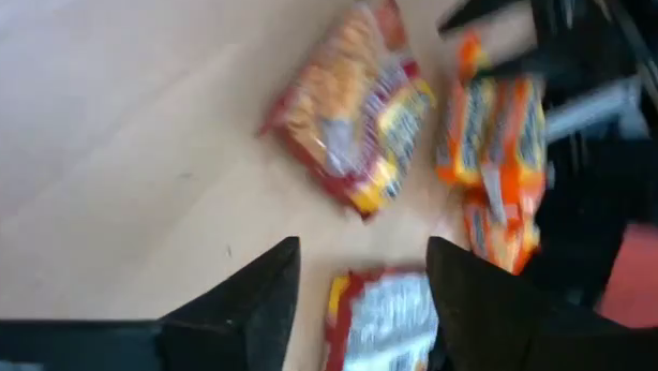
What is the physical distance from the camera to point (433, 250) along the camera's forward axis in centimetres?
9.9

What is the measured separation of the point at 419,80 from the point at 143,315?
22.5 cm

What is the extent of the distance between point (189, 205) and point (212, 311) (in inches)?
5.08

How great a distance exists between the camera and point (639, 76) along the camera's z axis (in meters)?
0.172

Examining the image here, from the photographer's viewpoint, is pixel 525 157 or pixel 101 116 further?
pixel 525 157

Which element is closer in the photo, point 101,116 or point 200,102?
point 101,116

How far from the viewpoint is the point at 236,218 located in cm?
19.7

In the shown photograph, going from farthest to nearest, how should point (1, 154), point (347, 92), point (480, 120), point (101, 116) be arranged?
point (480, 120) → point (347, 92) → point (101, 116) → point (1, 154)

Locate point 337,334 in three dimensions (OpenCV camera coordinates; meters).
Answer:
(0.005, 0.100, 0.231)

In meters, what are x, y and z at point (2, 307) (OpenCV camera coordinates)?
(-0.125, 0.047, 0.132)

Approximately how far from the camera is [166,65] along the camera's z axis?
16.7cm

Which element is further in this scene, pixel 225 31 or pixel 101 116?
pixel 225 31

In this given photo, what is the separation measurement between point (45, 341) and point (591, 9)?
235 millimetres

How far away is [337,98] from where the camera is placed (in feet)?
0.653

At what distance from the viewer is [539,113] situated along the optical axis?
12.29 inches

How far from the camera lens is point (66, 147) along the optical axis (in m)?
0.143

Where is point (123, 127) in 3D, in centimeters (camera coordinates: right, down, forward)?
(-9.3, -2.6, 15.6)

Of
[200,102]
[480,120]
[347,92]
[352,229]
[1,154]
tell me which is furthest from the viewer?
[480,120]

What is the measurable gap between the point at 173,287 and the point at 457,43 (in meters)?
0.339

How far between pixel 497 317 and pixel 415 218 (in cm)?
25.9

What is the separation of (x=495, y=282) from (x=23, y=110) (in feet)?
0.563

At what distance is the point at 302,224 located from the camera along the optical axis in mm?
231

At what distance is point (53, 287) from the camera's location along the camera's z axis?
0.465 feet
